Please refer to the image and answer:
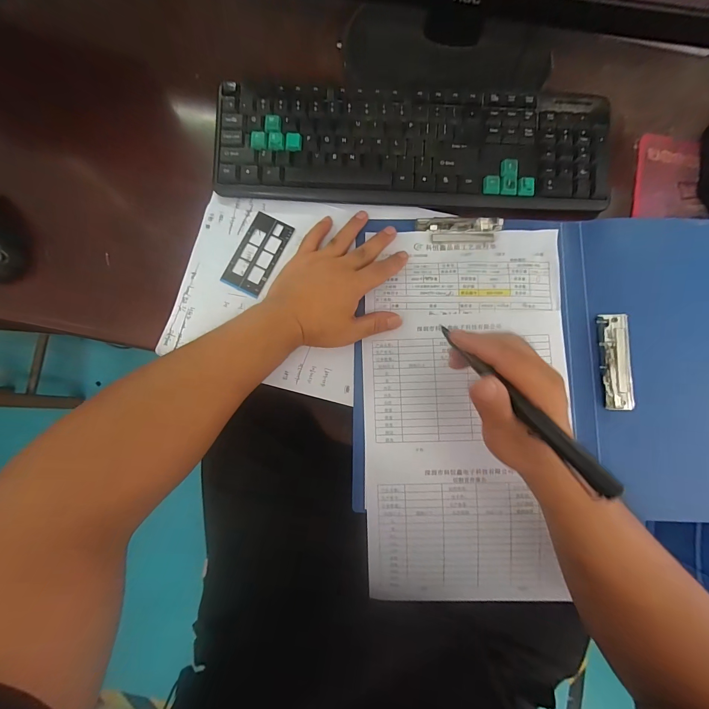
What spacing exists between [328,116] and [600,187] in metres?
0.308

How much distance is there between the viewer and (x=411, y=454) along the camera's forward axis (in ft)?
1.110

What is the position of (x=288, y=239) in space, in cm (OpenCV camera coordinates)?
(-7.3, -12.8, 36.6)

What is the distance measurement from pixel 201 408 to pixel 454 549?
28.0 centimetres

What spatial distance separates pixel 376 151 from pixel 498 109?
143mm

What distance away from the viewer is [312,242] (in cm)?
35.0

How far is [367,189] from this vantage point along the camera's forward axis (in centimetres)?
35.9

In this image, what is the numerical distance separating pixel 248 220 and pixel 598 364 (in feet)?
1.334

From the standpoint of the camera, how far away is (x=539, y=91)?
382mm

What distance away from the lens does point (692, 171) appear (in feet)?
1.245

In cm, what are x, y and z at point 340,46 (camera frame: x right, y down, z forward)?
(-1.7, -36.7, 39.3)

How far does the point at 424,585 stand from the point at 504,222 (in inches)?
15.60

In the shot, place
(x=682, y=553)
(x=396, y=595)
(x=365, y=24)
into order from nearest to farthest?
1. (x=396, y=595)
2. (x=365, y=24)
3. (x=682, y=553)

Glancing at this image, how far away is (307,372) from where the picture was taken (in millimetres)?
351

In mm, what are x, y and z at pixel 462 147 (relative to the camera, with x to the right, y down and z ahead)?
(118, -226, 360)

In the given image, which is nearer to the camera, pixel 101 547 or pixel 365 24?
pixel 101 547

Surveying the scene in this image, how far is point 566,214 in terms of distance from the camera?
0.369 m

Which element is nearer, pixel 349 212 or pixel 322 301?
pixel 322 301

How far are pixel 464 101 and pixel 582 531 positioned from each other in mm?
430

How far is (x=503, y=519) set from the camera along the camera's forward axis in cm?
32.9

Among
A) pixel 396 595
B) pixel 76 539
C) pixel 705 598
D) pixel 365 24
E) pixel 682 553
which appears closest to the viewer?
pixel 76 539

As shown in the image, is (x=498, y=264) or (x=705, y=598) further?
(x=498, y=264)

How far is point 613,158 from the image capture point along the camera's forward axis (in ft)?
1.254
